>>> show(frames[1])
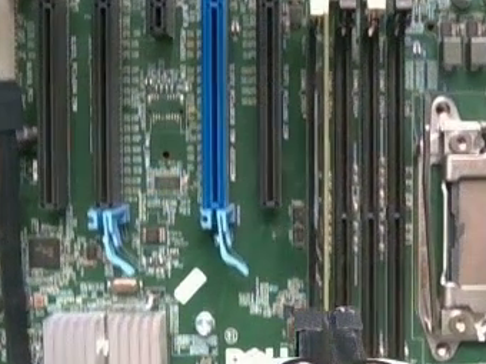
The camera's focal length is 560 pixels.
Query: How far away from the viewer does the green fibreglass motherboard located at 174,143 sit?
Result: Roughly 8.7 inches.
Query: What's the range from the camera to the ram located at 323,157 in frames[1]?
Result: Approximately 8.5 inches.
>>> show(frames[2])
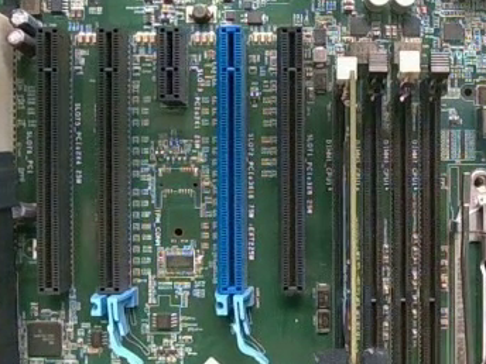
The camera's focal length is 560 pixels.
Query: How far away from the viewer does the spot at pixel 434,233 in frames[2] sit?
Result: 7.5 inches, roughly.
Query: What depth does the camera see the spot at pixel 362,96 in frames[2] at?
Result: Approximately 7.4 inches.
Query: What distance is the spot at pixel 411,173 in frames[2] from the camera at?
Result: About 7.5 inches.
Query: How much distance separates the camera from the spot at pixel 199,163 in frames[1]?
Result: 8.7 inches, roughly.
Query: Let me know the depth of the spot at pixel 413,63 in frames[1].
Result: It's about 8.4 inches away.
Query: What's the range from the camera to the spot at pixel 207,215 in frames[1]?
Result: Roughly 8.2 inches.
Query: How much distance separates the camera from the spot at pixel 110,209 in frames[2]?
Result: It's 7.9 inches away.
